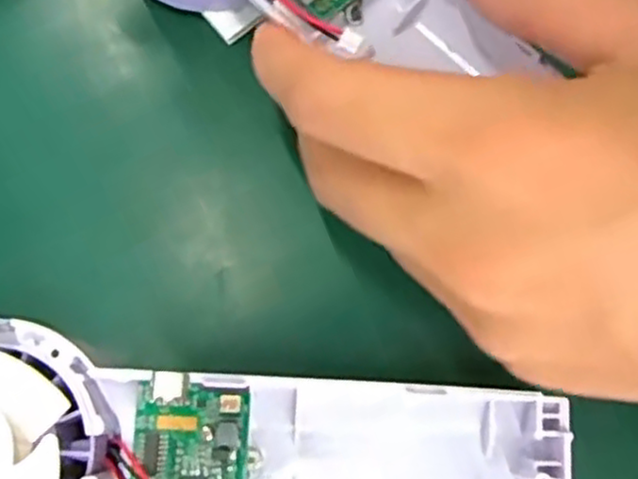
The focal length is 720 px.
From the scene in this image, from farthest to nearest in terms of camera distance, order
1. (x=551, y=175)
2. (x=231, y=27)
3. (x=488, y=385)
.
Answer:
(x=231, y=27) > (x=488, y=385) > (x=551, y=175)

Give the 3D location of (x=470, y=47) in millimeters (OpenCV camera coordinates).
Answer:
(42, -53, 199)

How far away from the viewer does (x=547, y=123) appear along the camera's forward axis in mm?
131

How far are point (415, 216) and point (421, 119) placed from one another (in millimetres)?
23

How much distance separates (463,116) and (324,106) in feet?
0.101

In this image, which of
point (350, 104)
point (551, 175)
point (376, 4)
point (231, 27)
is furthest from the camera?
point (231, 27)

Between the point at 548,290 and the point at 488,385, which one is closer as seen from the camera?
the point at 548,290

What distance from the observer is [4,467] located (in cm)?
16.0

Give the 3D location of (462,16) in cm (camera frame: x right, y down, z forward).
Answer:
(4.0, -6.2, 20.1)

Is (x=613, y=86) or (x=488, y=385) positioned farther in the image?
(x=488, y=385)

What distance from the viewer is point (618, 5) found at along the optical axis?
0.162m

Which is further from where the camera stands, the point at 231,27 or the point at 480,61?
the point at 231,27

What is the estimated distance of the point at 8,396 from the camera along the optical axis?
0.167 m

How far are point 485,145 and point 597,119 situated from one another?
20 millimetres

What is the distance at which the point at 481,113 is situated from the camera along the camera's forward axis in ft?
0.452

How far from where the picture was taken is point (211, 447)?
177 millimetres

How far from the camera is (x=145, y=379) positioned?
180 millimetres

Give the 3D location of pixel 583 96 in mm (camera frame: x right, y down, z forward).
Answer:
(49, -27, 136)

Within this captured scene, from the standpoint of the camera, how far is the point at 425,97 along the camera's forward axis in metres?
0.145

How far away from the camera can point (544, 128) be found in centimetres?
13.1

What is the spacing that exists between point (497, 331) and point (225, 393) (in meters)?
0.067

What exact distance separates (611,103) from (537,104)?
0.51 inches

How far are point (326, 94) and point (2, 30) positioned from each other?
150 millimetres
